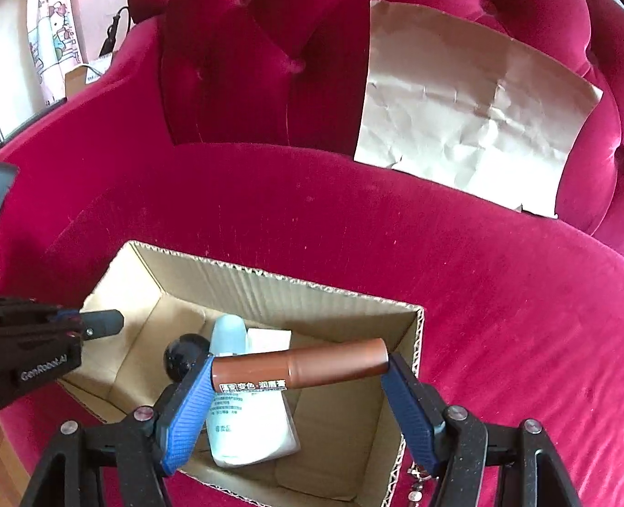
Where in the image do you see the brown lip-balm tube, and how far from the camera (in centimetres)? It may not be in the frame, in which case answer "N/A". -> [300, 368], 10.3cm
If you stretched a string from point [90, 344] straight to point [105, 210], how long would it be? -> ~27.7cm
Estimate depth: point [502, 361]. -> ~18.1cm
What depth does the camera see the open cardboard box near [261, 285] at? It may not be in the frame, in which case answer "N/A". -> ~17.0cm
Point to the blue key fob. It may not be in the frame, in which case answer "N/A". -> N/A
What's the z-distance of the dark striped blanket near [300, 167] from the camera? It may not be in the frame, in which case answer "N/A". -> N/A
